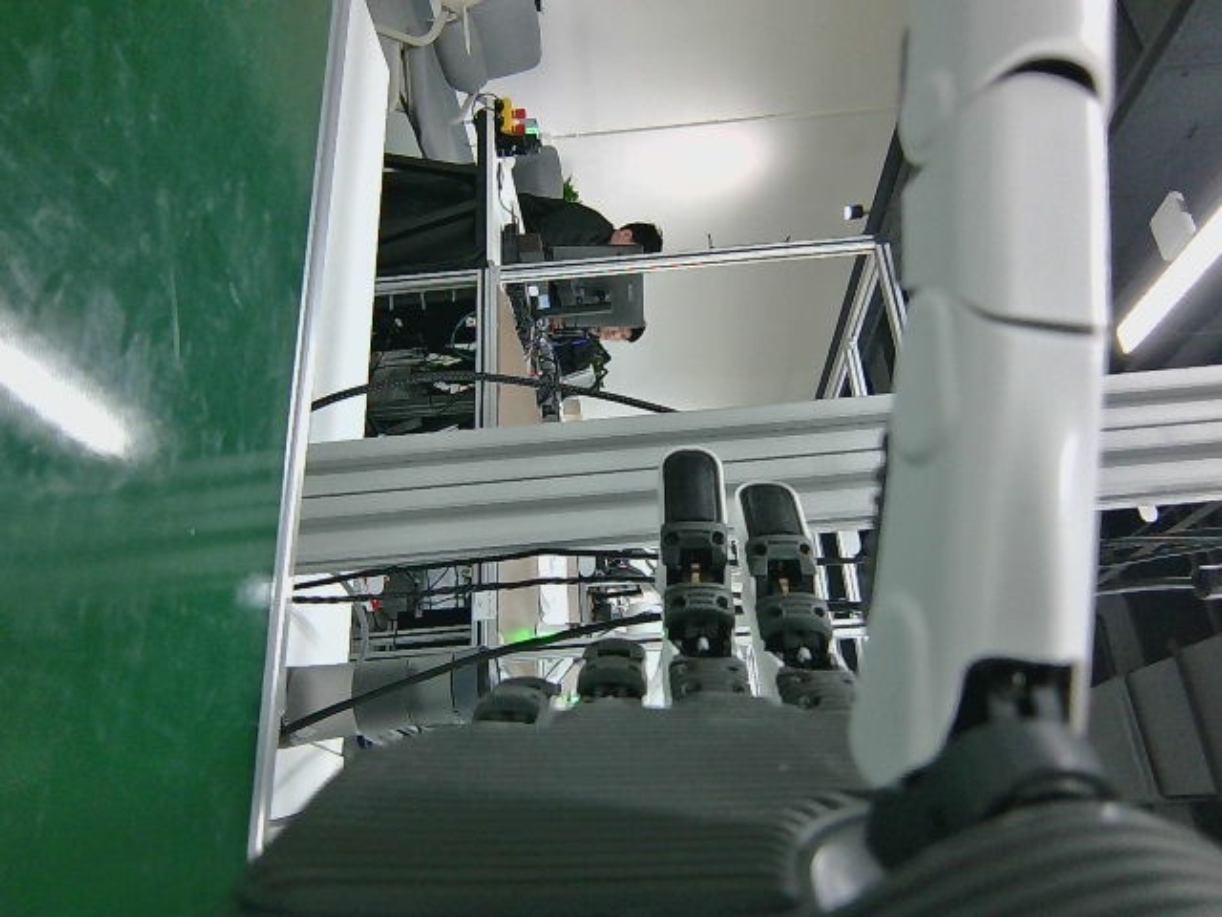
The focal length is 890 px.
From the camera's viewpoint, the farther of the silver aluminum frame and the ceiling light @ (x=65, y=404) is the silver aluminum frame.
